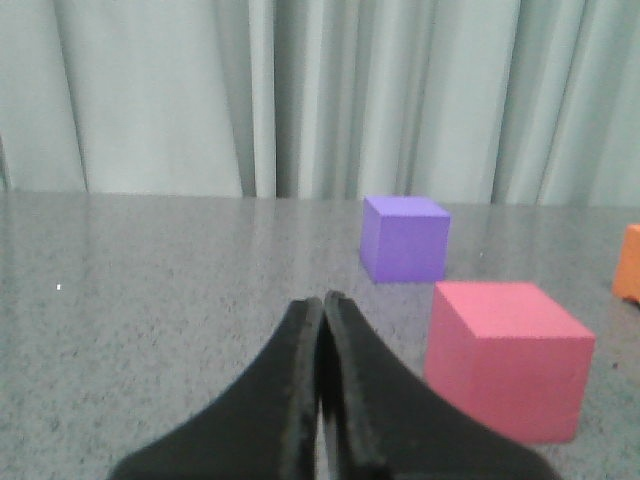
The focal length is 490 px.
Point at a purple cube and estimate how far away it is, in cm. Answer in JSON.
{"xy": [405, 229], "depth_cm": 40.7}
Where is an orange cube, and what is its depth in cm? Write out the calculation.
Position in the image: (625, 289)
Opposite edges: (626, 229), (626, 299)
Size in the image = 299 - 229 = 70 px
Physical size ≈ 5.8 cm
Distance from the camera = focal length * physical size / size in the image = 490 * 5.8 / 70 = 40.6 cm
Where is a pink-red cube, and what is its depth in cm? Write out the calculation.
Position in the image: (507, 357)
Opposite edges: (427, 348), (588, 371)
Size in the image = sqrt((588 - 427)^2 + (371 - 348)^2) = 163 px
Physical size ≈ 8.3 cm
Distance from the camera = focal length * physical size / size in the image = 490 * 8.3 / 163 = 25.0 cm
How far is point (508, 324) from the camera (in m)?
0.239
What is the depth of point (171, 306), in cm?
35.9
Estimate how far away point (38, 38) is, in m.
0.573
